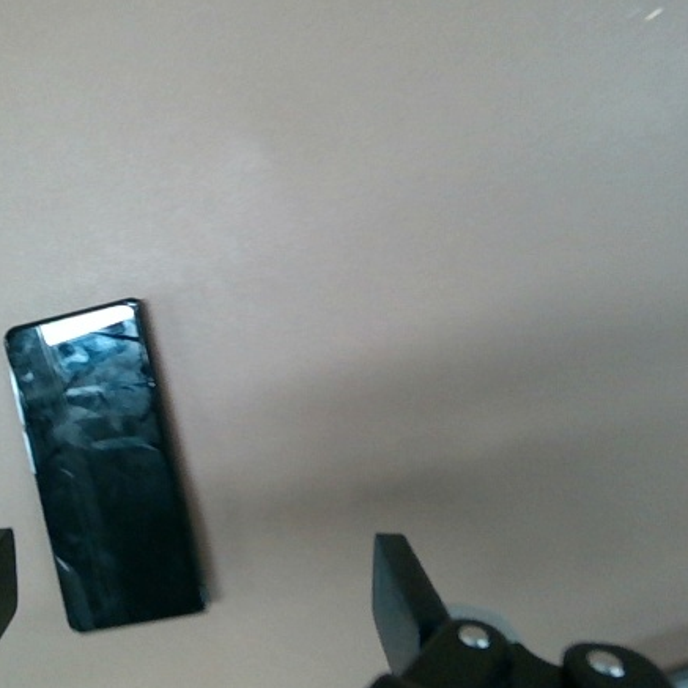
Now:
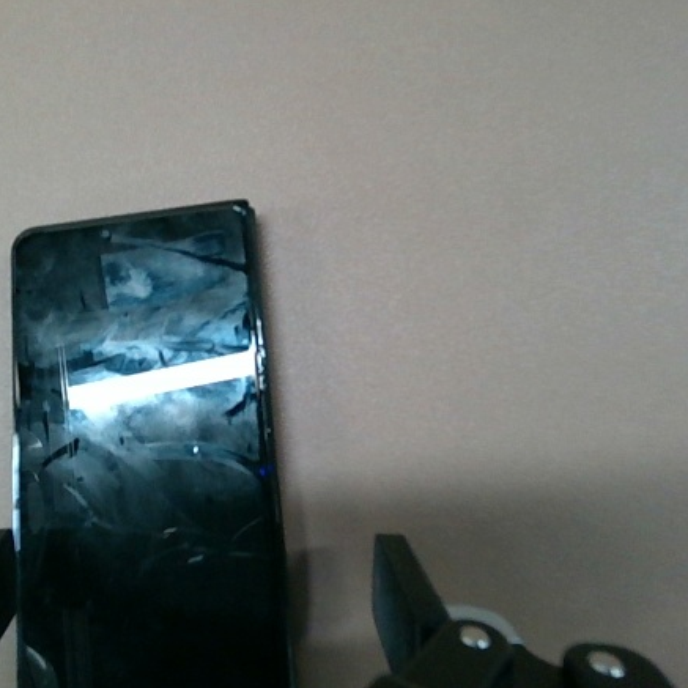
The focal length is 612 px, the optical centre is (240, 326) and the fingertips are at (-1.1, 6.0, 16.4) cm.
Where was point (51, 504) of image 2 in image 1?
[54, 478]
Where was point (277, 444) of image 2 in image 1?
[171, 431]
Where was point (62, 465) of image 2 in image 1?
[56, 458]
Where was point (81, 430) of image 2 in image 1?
[64, 439]
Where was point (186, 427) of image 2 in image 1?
[119, 430]
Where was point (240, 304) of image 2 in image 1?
[137, 360]
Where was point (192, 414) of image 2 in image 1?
[122, 423]
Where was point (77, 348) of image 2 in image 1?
[53, 395]
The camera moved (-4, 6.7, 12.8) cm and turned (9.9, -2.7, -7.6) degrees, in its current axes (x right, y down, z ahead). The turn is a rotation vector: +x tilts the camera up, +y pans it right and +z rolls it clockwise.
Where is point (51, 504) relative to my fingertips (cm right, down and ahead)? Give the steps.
Match in image 1: (54, 478)
Lens distortion: small
With the camera's turn undone = (54, 478) rotated by (-9.9, 2.7, 7.6) degrees = (49, 567)
Shift in y = 567 - 504 = 63 px
Pixels from centre = 567 - 326 = 241 px
Depth = (focal length * move down - pixels from centre * move ahead) / shift = (612 * 6.7 - 241 * 12.8) / 63 = (4100.4 - 3084.8) / 63 = 1015.6 / 63 = 16.1 cm
Right of the camera = (x - centre x) * depth / focal length = (51 - 240) * 16.1 / 612 = -5.0 cm
Down from the camera = (y - centre y) * depth / focal length = (504 - 326) * 16.1 / 612 = 4.7 cm
From the fingertips = (right, down, depth) - fingertips = (-5.0, 4.7, 16.1) - (-1.1, 6.0, 16.4) = (-3.9, -1.3, -0.3) cm
Between the fingers? maybe
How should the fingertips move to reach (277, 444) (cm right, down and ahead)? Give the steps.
Match in image 1: (171, 431)
Lens distortion: small
With the camera's turn undone = (171, 431) rotated by (-9.9, 2.7, 7.6) degrees = (177, 534)
Shift in x = 177 - 277 = -100 px
Pixels from centre = 177 - 240 = -63 px
Depth = (focal length * move right - pixels from centre * move ahead) / shift = (612 * (-4) - (-63) * 12.8) / (-100) = (-2448 - (-806.4)) / (-100) = -1641.6 / (-100) = 16.4 cm
Right of the camera = (x - centre x) * depth / focal length = (277 - 240) * 16.4 / 612 = 1.0 cm
Down from the camera = (y - centre y) * depth / focal length = (444 - 326) * 16.4 / 612 = 3.2 cm
From the fingertips = (right, down, depth) - fingertips = (1.0, 3.2, 16.4) - (-1.1, 6.0, 16.4) = (2.1, -2.8, 0.0) cm
Between the fingers? no
